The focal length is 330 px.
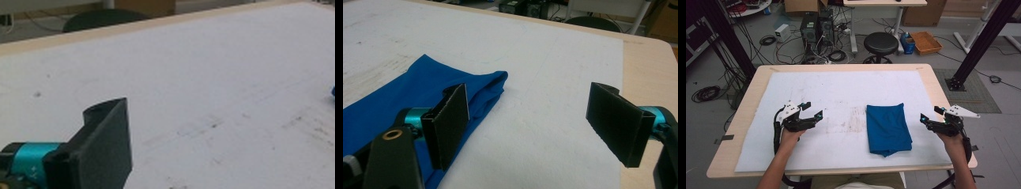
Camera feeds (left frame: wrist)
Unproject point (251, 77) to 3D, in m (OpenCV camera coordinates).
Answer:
(0.087, -0.018, 0.327)

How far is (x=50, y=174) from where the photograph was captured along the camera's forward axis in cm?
7.3

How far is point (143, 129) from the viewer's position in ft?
0.804

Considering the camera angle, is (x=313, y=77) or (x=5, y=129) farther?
(x=313, y=77)

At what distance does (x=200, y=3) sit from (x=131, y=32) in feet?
8.047

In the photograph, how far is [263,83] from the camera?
1.041ft

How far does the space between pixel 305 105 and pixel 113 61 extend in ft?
0.634

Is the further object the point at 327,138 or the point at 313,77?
the point at 313,77

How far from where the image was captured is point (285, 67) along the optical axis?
35.7 cm

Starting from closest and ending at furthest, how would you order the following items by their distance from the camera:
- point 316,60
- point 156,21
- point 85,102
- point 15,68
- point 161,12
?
point 85,102, point 15,68, point 316,60, point 156,21, point 161,12

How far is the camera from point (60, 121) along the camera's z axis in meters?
0.250

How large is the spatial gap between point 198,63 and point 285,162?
0.164 meters

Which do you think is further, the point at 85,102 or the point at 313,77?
the point at 313,77

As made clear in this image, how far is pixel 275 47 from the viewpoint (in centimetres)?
40.9

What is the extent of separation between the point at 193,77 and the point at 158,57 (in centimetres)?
5.5

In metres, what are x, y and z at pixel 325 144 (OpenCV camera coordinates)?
(0.120, 0.038, 0.233)

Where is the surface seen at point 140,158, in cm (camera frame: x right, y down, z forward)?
(-1.7, 4.2, 21.7)

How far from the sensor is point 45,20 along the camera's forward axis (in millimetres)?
2154

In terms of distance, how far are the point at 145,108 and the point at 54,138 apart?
72mm

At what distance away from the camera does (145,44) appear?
0.389 m

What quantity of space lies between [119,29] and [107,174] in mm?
359

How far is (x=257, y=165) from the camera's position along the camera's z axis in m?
0.212

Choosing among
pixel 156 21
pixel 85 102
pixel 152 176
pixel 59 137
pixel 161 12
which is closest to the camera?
pixel 152 176
